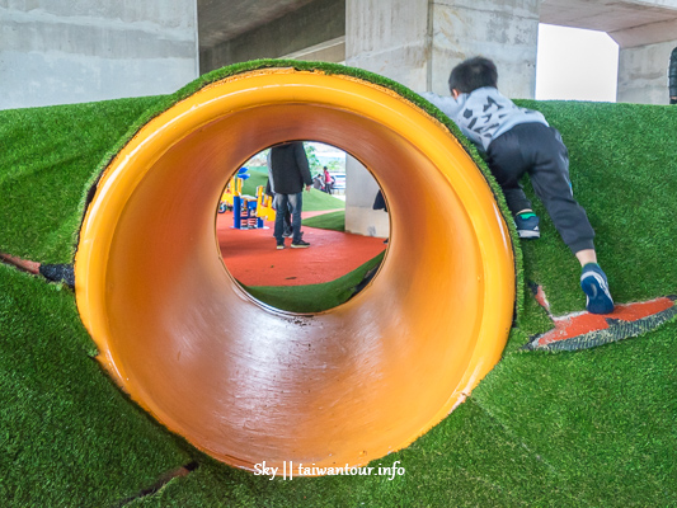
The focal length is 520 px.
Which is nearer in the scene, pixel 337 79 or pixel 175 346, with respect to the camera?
pixel 337 79

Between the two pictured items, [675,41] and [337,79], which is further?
[675,41]

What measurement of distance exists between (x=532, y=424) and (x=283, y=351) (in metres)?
1.28

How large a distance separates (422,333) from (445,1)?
3827mm

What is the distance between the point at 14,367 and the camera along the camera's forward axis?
1249mm

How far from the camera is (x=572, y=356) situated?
1.48 metres

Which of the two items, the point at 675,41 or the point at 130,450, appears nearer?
the point at 130,450

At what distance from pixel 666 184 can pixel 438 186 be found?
90 cm

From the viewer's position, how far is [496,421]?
1.41 metres

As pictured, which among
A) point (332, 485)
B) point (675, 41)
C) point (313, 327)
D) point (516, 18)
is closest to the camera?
point (332, 485)

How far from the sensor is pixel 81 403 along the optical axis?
50.6 inches

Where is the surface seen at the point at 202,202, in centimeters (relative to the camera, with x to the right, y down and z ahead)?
(-67, -25, 253)

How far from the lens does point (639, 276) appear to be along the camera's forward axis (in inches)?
68.9

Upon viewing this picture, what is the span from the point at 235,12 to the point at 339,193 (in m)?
9.38

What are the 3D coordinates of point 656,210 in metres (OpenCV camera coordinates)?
(1.14, -0.16, 1.87)

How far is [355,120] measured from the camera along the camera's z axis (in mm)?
1869

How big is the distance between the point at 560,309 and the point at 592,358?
0.58ft

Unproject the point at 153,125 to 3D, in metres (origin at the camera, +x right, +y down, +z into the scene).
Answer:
(-0.50, -0.35, 1.39)

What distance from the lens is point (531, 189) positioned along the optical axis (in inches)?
71.4

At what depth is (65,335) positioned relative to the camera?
4.55ft

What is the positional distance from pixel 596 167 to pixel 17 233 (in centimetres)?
195

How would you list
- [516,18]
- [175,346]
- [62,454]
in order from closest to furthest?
1. [62,454]
2. [175,346]
3. [516,18]

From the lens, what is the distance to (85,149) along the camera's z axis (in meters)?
1.54
